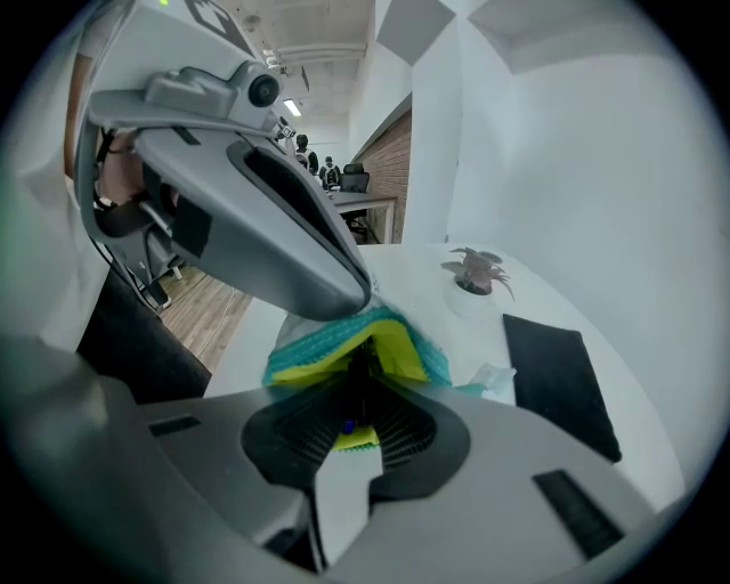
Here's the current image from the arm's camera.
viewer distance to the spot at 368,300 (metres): 0.090
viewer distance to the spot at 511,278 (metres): 0.296
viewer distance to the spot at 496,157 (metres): 0.359
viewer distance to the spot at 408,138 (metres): 1.055
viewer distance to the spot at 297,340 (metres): 0.091
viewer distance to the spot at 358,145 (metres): 2.522
